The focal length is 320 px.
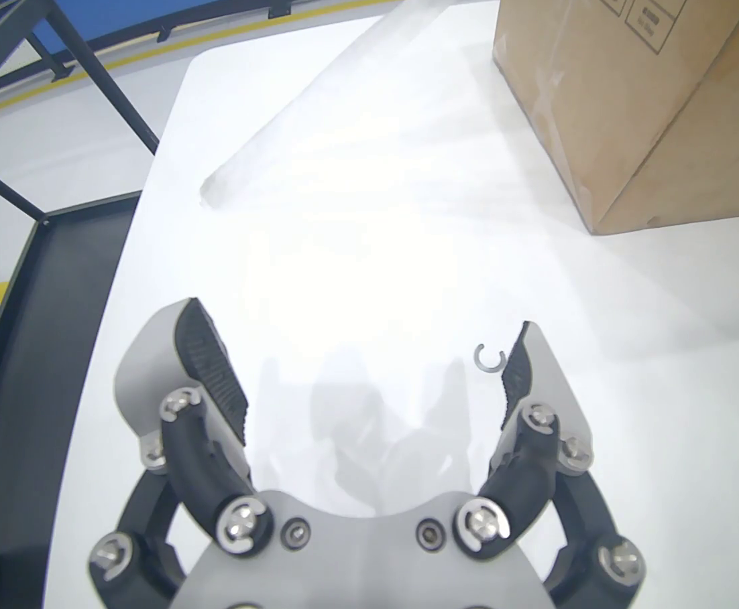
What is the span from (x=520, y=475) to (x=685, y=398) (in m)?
0.173

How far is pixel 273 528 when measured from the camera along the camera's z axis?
0.192ft

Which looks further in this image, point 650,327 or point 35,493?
point 35,493

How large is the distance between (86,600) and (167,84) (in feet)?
7.125

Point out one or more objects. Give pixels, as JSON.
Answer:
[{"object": "small C-shaped metal ring", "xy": [490, 356]}]

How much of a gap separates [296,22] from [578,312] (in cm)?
230.5

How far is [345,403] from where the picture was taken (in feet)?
0.630

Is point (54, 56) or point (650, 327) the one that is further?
point (54, 56)

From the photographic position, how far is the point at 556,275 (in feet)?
0.691

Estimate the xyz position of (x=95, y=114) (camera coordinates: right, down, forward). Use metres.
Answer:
(-1.434, -0.997, 1.567)

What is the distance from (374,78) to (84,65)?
1.429ft

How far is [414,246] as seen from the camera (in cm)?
23.5

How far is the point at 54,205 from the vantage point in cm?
127.3

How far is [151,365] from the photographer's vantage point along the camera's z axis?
8.1cm

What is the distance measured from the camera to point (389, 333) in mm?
208

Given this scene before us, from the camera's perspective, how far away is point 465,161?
0.265 metres

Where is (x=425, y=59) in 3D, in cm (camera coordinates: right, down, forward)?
(5.9, -26.1, 33.6)

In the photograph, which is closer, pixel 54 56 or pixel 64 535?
pixel 64 535
